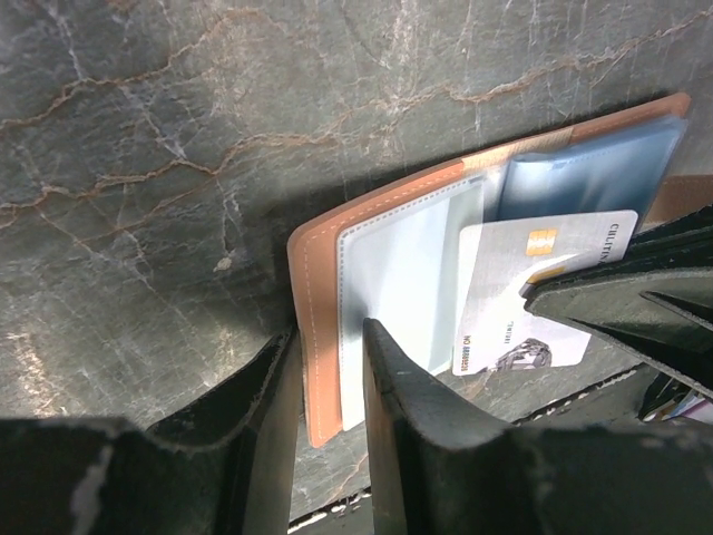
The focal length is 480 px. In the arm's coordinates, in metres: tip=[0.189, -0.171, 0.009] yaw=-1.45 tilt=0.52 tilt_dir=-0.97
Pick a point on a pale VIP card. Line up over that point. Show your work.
Pale VIP card: pixel (519, 251)
Going straight down, the gripper lands at: (328, 329)
Gap right in the image ~ 0.068 m
Gap up in the image ~ 0.012 m
Image right, in the arm's axes = (cos(yaw), sin(yaw)) = (cos(-1.45), sin(-1.45)) = (0.121, -0.993)
Image up, in the arm's axes = (-sin(yaw), cos(yaw)) = (0.993, 0.121)
Move = gap right * image right + gap up * image up = 0.068 * (0.121, -0.993) + 0.012 * (0.993, 0.121) = (0.020, -0.066) m
New position = tip + move = (0.189, -0.171) + (0.020, -0.066) = (0.209, -0.237) m
Length of the move = sqrt(0.020**2 + (-0.066)**2) = 0.069 m
Lined up before the move (within 0.02 m)? 0.069 >= 0.02, so no
